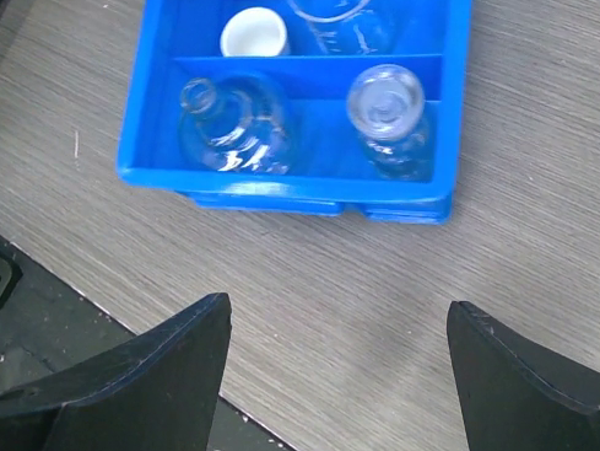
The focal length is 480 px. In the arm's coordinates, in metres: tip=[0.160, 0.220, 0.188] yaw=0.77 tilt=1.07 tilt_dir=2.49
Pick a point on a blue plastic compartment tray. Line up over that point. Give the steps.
Blue plastic compartment tray: at (189, 7)
Where the gripper would land: (411, 328)
Gap right in the picture ≈ -0.137 m
Gap up in the picture ≈ 0.214 m
Picture right, in the arm's axes = (cos(yaw), sin(yaw)) = (cos(0.77), sin(0.77)) = (0.718, 0.696)
Picture up, in the arm's axes = (-sin(yaw), cos(yaw)) = (-0.696, 0.718)
Move = gap right × picture right + gap up × picture up = -0.137 × (0.718, 0.696) + 0.214 × (-0.696, 0.718) = (-0.247, 0.058) m
Goal = tip + move = (0.160, 0.220) + (-0.247, 0.058) = (-0.087, 0.278) m
Distance to move = √((-0.247)² + 0.058²) = 0.254 m
Lined up already (within 0.02 m)? 0.254 ≥ 0.02, so no
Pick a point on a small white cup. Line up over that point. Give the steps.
Small white cup: at (254, 32)
Where the gripper would land: (411, 328)
Gap right in the picture ≈ -0.099 m
Gap up in the picture ≈ 0.204 m
Picture right, in the arm's axes = (cos(yaw), sin(yaw)) = (cos(0.77), sin(0.77)) = (0.718, 0.696)
Picture up, in the arm's axes = (-sin(yaw), cos(yaw)) = (-0.696, 0.718)
Move = gap right × picture right + gap up × picture up = -0.099 × (0.718, 0.696) + 0.204 × (-0.696, 0.718) = (-0.213, 0.078) m
Goal = tip + move = (0.160, 0.220) + (-0.213, 0.078) = (-0.053, 0.298) m
Distance to move = √((-0.213)² + 0.078²) = 0.227 m
Lined up already (within 0.02 m)? 0.227 ≥ 0.02, so no
